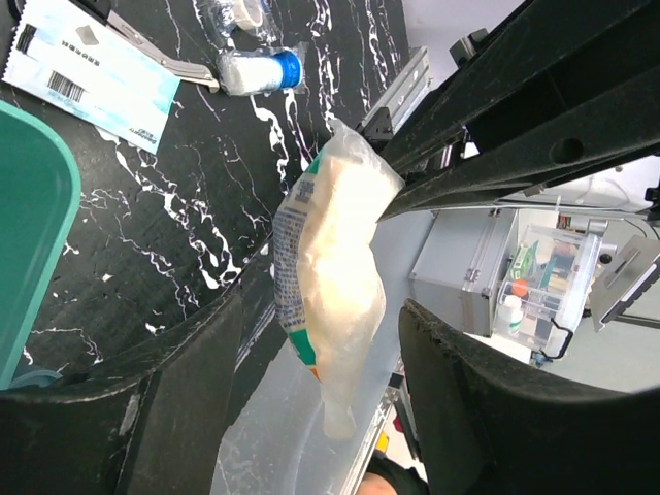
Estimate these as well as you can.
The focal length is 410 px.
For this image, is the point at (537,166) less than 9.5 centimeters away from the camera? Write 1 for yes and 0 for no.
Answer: 0
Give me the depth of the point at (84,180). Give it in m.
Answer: The camera is 0.258 meters from the point at (84,180).
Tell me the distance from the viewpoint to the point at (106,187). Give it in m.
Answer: It's about 0.272 meters away.
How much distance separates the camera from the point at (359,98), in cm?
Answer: The point at (359,98) sits about 54.8 centimeters away.
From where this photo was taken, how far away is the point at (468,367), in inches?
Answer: Around 3.2 inches.
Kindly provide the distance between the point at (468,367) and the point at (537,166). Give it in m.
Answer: Looks like 0.084 meters.
